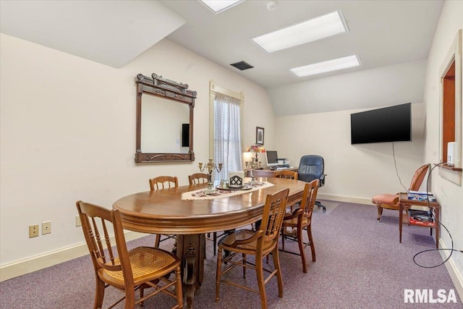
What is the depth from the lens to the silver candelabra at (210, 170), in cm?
217.2
